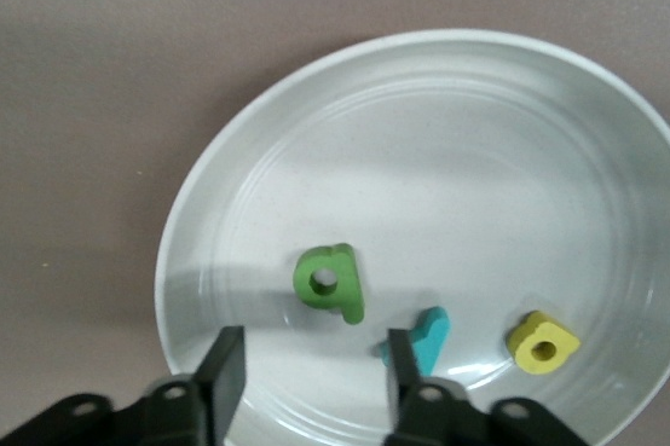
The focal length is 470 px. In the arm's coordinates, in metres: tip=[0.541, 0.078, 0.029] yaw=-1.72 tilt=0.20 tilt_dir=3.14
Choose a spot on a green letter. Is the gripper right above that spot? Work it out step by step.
Green letter: at (330, 282)
Where the gripper would land: (319, 309)
Gap right in the picture ~ 0.005 m
Gap up in the picture ~ 0.013 m
Picture right, in the arm's axes = (cos(yaw), sin(yaw)) = (cos(-1.72), sin(-1.72)) = (-0.149, -0.989)
Picture up, in the arm's axes = (-sin(yaw), cos(yaw)) = (0.989, -0.149)
Move = gap right * picture right + gap up * picture up = 0.005 * (-0.149, -0.989) + 0.013 * (0.989, -0.149) = (0.012, -0.007) m
New position = tip + move = (0.541, 0.078) + (0.012, -0.007) = (0.553, 0.071) m
Distance to move = sqrt(0.012**2 + (-0.007)**2) = 0.014 m
Lined up (within 0.02 m)? 0.014 < 0.02, so yes
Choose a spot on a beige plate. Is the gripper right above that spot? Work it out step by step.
Beige plate: at (443, 134)
Where the gripper would land: (319, 309)
Gap right in the picture ~ 0.047 m
Gap up in the picture ~ 0.071 m
Picture right, in the arm's axes = (cos(yaw), sin(yaw)) = (cos(-1.72), sin(-1.72)) = (-0.149, -0.989)
Picture up, in the arm's axes = (-sin(yaw), cos(yaw)) = (0.989, -0.149)
Move = gap right * picture right + gap up * picture up = 0.047 * (-0.149, -0.989) + 0.071 * (0.989, -0.149) = (0.063, -0.057) m
New position = tip + move = (0.541, 0.078) + (0.063, -0.057) = (0.604, 0.021) m
Distance to move = sqrt(0.063**2 + (-0.057)**2) = 0.085 m
Lined up (within 0.02 m)? 0.085 >= 0.02, so no
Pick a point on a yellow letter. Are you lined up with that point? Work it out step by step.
Yellow letter: at (542, 341)
Where the gripper would land: (319, 309)
Gap right in the picture ~ 0.095 m
Gap up in the picture ~ -0.022 m
Picture right, in the arm's axes = (cos(yaw), sin(yaw)) = (cos(-1.72), sin(-1.72)) = (-0.149, -0.989)
Picture up, in the arm's axes = (-sin(yaw), cos(yaw)) = (0.989, -0.149)
Move = gap right * picture right + gap up * picture up = 0.095 * (-0.149, -0.989) + (-0.022) * (0.989, -0.149) = (-0.036, -0.091) m
New position = tip + move = (0.541, 0.078) + (-0.036, -0.091) = (0.505, -0.013) m
Distance to move = sqrt((-0.036)**2 + (-0.091)**2) = 0.098 m
Lined up (within 0.02 m)? 0.098 >= 0.02, so no
